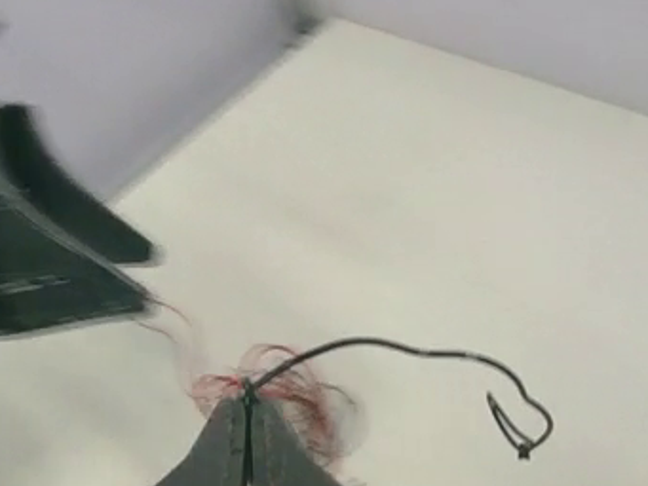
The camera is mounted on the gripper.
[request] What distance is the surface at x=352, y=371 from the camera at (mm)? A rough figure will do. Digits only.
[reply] 645
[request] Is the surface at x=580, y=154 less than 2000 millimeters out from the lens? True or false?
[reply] True.
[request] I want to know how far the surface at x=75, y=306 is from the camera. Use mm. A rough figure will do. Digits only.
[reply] 354
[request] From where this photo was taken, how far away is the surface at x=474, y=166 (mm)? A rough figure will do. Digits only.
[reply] 783
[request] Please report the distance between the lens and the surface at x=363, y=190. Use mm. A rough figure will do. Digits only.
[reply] 791
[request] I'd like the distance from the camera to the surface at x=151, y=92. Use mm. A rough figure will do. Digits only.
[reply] 960
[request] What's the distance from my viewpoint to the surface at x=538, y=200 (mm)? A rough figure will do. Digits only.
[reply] 736
